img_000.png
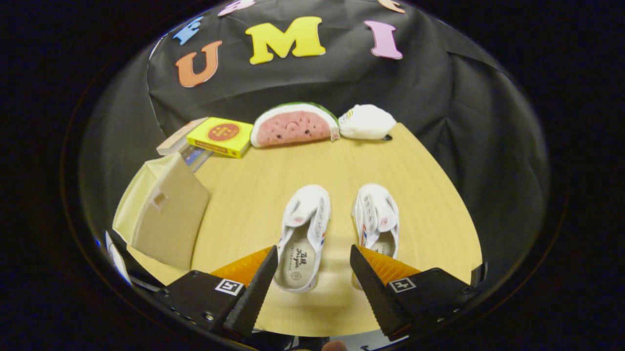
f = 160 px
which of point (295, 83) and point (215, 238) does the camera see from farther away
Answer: Point (295, 83)
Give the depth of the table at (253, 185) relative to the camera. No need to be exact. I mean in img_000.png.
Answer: About 38 cm
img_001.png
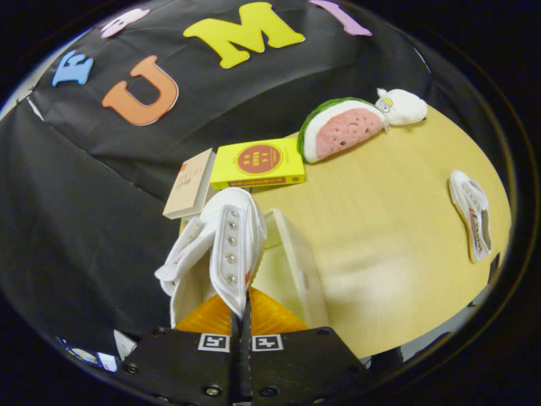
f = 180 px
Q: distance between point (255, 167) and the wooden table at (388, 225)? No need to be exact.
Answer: About 38 cm
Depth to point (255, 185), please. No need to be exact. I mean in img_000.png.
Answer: About 39 cm
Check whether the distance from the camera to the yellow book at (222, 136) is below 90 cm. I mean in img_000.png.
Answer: Yep
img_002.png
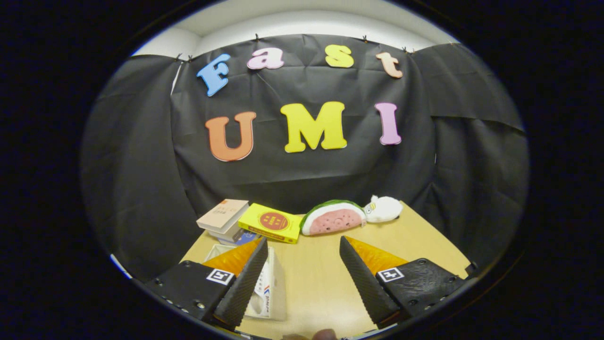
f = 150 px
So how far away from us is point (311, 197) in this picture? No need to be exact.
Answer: About 88 cm
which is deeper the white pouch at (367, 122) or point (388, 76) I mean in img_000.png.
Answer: Point (388, 76)
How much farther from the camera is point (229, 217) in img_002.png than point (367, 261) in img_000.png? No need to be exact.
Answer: 47 cm
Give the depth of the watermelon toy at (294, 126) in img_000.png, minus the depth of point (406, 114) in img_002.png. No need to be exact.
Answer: -34 cm
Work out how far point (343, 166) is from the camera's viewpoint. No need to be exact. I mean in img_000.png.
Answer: About 42 cm
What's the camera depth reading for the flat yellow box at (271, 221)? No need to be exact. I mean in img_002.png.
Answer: About 61 cm
